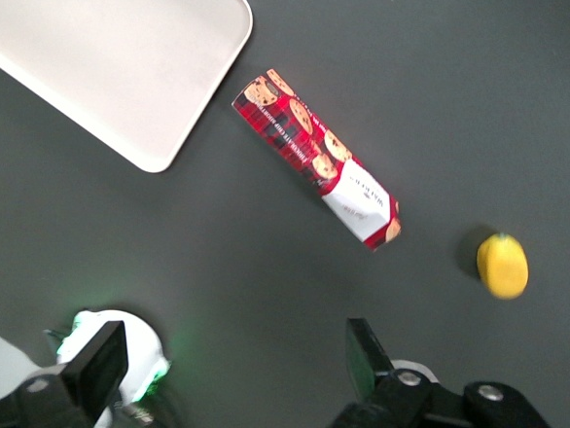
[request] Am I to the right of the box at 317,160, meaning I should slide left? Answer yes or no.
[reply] no
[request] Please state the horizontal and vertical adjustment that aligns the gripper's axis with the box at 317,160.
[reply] 3.0 inches to the right, 2.1 inches up
